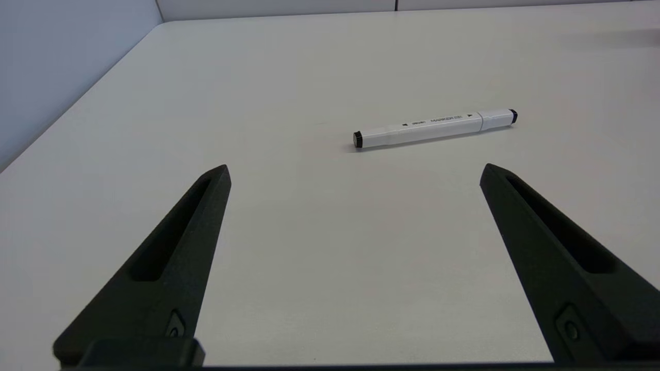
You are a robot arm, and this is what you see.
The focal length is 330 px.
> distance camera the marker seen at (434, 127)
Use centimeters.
29.1
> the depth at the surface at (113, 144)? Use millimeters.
318
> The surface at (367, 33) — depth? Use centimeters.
50.5
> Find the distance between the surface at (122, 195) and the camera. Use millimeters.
265
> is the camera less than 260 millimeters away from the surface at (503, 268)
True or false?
true
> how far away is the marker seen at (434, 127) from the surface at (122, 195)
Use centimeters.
26.5
